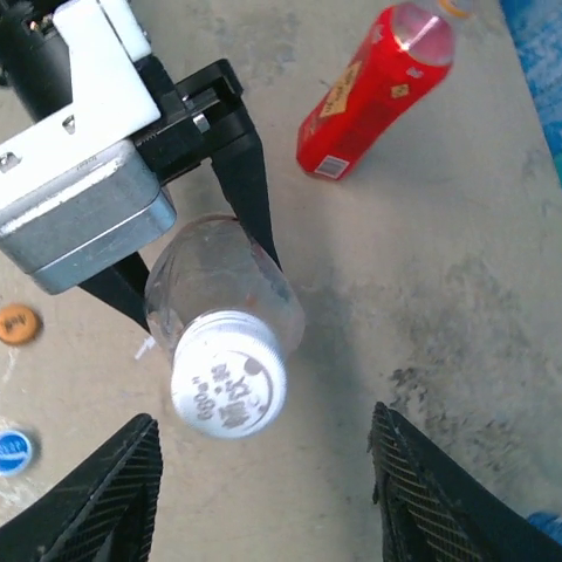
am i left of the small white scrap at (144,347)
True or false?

false

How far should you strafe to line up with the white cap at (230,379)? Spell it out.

left by one centimetre

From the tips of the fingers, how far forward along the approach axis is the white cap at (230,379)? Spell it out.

two centimetres

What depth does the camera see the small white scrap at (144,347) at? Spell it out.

thirty-seven centimetres

